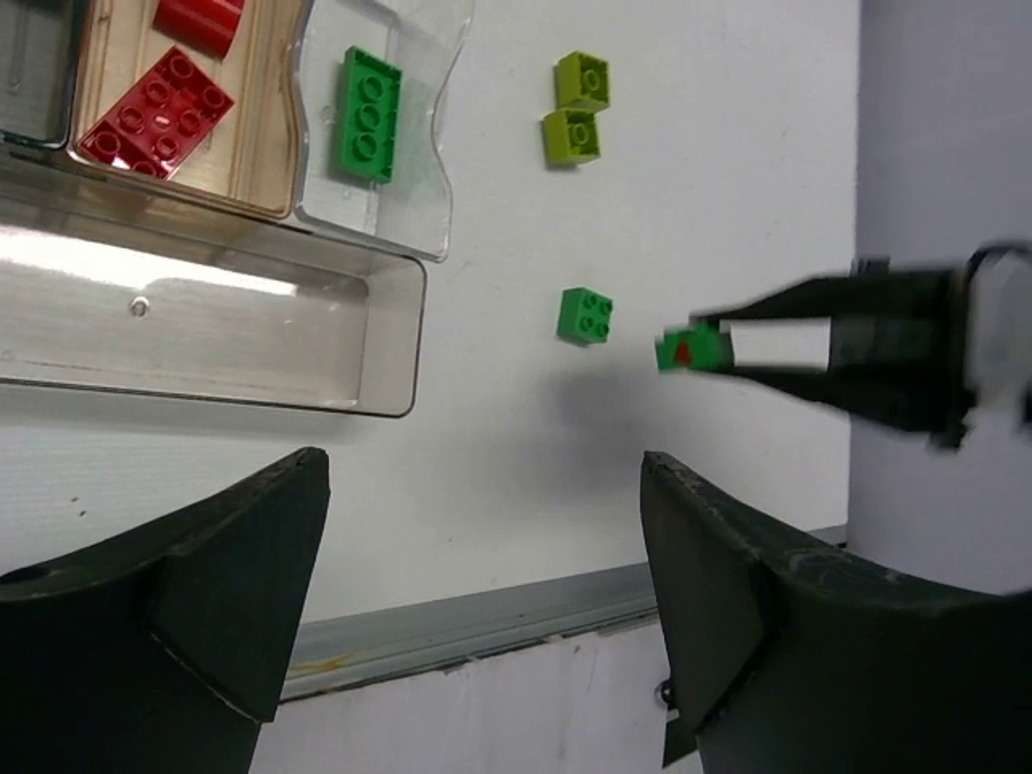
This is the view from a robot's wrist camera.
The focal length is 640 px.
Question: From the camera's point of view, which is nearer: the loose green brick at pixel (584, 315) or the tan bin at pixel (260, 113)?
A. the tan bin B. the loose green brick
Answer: A. the tan bin

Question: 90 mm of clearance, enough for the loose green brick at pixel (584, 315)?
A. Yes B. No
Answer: A. Yes

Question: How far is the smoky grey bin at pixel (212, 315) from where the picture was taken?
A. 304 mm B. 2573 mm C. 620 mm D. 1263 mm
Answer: A. 304 mm

